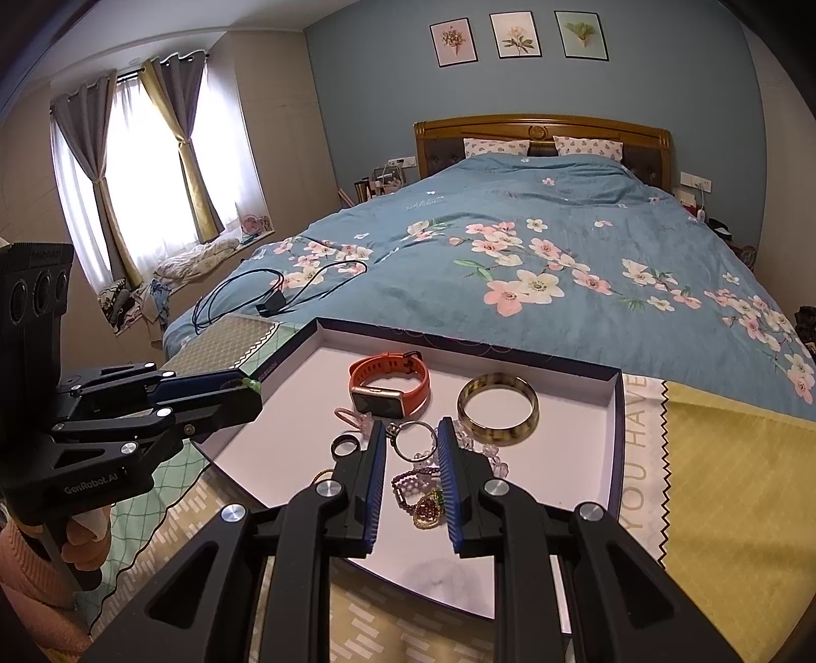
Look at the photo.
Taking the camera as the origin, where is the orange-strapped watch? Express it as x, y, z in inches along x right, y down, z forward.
(-0.5, 1.5, 9.1)

